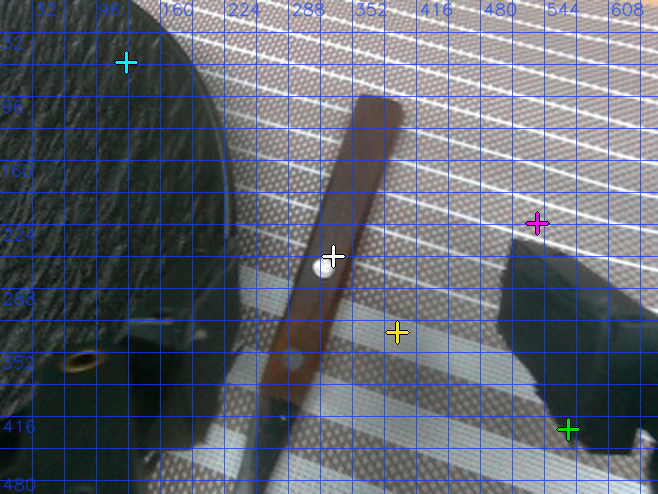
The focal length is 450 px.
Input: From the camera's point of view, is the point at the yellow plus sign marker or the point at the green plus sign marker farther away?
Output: The point at the yellow plus sign marker
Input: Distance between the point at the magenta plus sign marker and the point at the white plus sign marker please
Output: 6.4 cm
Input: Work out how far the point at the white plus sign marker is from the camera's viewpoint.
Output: 12.8 cm
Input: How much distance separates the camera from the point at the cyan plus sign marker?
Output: 13.4 cm
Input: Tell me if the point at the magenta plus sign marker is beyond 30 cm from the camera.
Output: Nope
